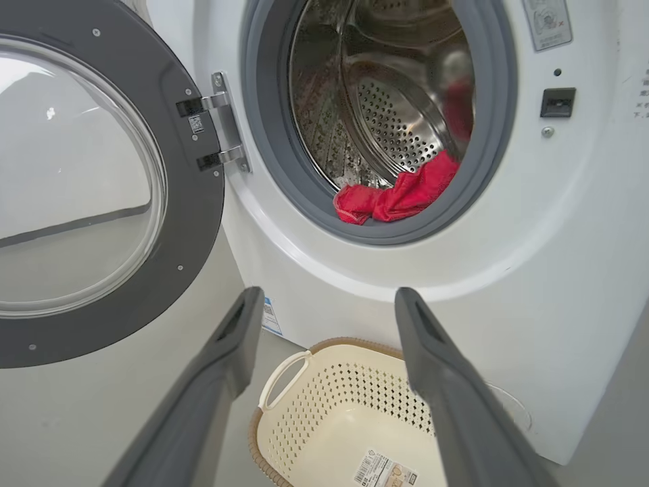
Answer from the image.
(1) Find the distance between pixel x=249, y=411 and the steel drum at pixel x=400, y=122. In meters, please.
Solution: 0.657
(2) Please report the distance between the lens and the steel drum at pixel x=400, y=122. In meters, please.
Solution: 0.727
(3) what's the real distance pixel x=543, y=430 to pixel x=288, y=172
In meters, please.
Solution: 0.482
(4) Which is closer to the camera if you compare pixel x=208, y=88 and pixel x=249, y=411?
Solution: pixel x=208, y=88
